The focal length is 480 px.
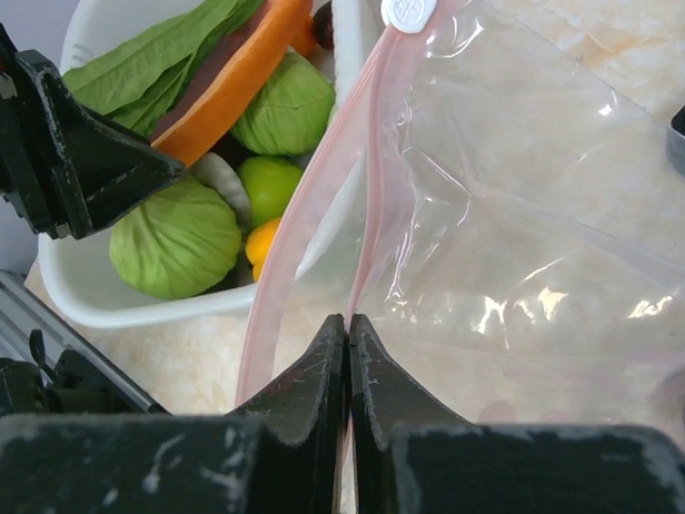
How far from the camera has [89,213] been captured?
0.932 ft

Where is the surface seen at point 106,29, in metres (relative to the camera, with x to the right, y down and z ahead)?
(-0.219, -0.211, 0.452)

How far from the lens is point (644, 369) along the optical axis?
1.013ft

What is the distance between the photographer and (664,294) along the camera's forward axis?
314mm

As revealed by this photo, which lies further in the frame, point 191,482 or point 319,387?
point 319,387

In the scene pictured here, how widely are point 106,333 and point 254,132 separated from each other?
31.1 centimetres

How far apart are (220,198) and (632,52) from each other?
0.340 m

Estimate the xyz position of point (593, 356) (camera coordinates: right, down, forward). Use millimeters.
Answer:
(173, 69, 324)

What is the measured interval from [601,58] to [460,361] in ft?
0.852

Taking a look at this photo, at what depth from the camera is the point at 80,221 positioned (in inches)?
10.79

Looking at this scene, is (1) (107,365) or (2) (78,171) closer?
(2) (78,171)

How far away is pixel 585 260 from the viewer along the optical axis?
33.8 cm

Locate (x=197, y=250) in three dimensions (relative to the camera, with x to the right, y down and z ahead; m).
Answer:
(-0.106, -0.004, 0.357)

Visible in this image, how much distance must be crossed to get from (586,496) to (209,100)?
0.376 meters

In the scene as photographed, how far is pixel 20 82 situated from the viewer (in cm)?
23.2

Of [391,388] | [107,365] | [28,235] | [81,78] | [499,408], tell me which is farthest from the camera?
[28,235]

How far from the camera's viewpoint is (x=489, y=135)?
372mm

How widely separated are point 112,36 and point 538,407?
0.487m

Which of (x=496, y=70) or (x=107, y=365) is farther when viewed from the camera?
(x=107, y=365)

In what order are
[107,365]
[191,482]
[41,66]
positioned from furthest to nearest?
[107,365]
[41,66]
[191,482]

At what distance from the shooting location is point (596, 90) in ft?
1.178

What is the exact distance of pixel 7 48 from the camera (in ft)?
0.768

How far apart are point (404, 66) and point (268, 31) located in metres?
0.265
